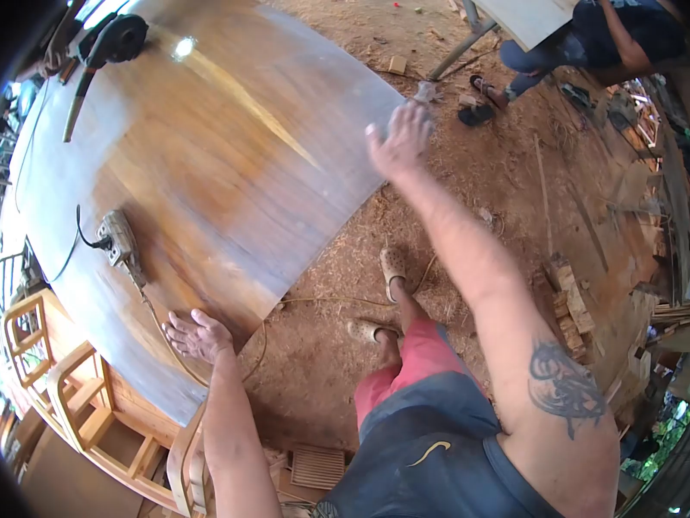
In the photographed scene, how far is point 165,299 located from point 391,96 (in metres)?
0.654

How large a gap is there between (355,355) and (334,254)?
56.6 cm

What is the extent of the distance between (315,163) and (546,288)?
1.566 metres

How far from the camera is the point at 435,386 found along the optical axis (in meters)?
0.527

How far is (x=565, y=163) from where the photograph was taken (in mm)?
1332

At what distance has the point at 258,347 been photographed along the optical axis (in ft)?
4.377

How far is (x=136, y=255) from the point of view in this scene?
1.485ft

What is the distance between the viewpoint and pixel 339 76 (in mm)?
459

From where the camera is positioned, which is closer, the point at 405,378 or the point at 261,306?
the point at 261,306

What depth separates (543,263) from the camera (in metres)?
1.412

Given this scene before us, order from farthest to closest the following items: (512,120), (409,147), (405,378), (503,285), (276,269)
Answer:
1. (512,120)
2. (405,378)
3. (276,269)
4. (409,147)
5. (503,285)

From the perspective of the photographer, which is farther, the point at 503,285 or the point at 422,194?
the point at 422,194

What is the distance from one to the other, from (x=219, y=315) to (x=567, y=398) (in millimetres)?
596

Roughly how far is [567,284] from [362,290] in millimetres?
1102

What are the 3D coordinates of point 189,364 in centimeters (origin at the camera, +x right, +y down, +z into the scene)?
(-38.5, 24.8, 53.1)

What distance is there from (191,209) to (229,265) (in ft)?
0.468

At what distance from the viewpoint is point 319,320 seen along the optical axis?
1.339 metres

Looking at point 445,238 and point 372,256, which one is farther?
point 372,256

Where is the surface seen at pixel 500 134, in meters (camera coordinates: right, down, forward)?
(0.893, -0.753, 1.249)

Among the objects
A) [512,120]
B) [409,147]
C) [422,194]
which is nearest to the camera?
[422,194]

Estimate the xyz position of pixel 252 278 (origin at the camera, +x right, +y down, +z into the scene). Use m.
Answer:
(-0.188, 0.038, 0.515)

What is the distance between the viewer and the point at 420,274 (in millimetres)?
1334

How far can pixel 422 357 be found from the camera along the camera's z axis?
2.171 feet
